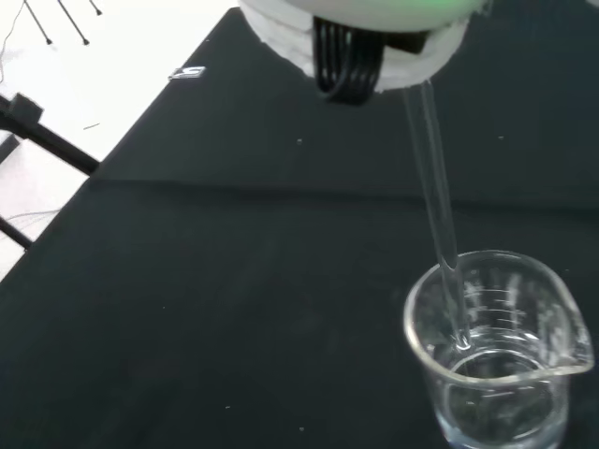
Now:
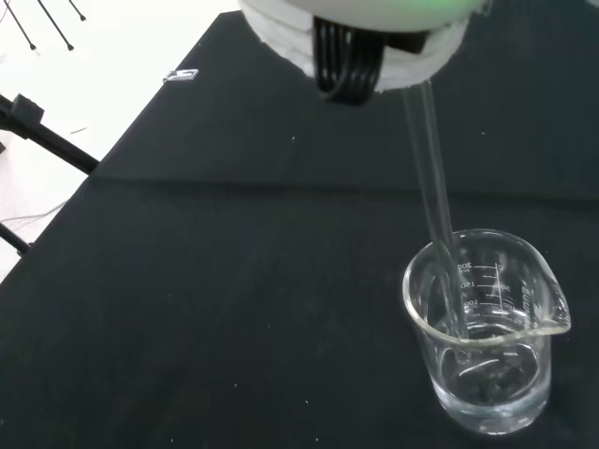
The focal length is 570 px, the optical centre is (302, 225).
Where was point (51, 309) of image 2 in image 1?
[42, 317]
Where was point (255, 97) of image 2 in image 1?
[261, 97]
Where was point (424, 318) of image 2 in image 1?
[427, 348]
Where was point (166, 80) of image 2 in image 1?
[171, 78]
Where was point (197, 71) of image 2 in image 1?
[203, 68]
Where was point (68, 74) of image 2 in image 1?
[83, 69]
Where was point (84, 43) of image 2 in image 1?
[98, 37]
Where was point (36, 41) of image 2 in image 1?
[52, 36]
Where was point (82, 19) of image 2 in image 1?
[98, 13]
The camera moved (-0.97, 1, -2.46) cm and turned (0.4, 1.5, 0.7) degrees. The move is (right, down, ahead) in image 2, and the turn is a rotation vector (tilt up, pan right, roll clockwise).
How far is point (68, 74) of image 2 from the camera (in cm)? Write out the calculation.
Same point in image 1: (83, 69)
Lens distortion: small
With the camera's turn undone = (83, 69) rotated by (-0.4, -1.5, -0.7) degrees = (64, 74)
Parallax in x = 64 - 68 = -4 px, too small to triangulate
Depth by eye ≈ 266.5 cm
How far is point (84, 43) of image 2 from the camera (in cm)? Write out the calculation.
Same point in image 1: (98, 37)
Lens distortion: small
With the camera's turn undone = (98, 37) rotated by (-0.4, -1.5, -0.7) degrees = (79, 42)
Parallax in x = 79 - 84 = -5 px, too small to triangulate
Depth by eye ≈ 286.1 cm
